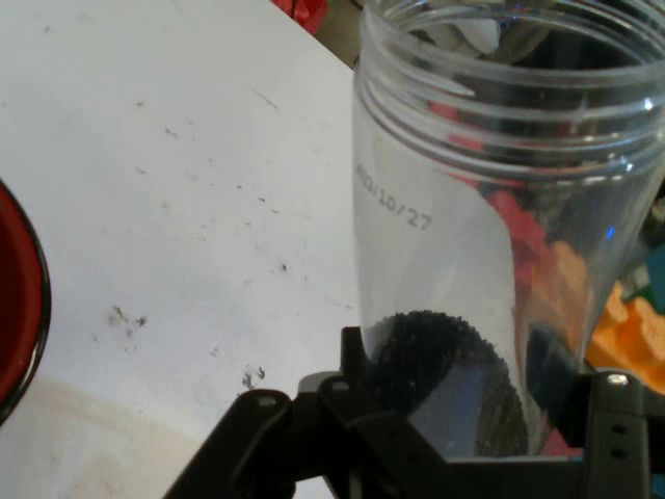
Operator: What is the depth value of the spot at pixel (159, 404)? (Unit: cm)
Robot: Approximately 28.5 centimeters
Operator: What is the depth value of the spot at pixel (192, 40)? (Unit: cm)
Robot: Approximately 49.5 centimeters
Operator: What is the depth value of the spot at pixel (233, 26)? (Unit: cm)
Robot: Approximately 55.0 centimeters
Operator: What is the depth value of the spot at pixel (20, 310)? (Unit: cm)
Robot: Approximately 20.9 centimeters
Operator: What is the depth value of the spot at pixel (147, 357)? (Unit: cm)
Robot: Approximately 29.6 centimeters
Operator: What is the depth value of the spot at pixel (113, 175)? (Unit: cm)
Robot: Approximately 35.3 centimeters
